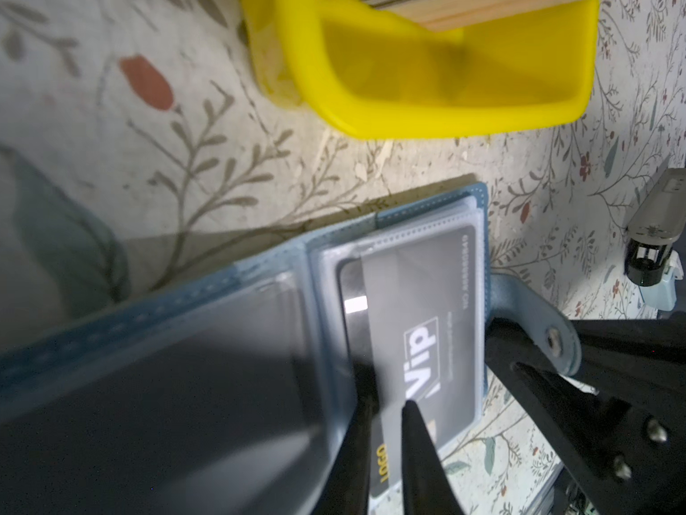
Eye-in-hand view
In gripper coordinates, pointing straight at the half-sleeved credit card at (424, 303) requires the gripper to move up.
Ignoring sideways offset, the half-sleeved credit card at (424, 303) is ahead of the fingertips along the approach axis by 0.8 in.
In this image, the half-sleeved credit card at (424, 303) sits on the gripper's right.
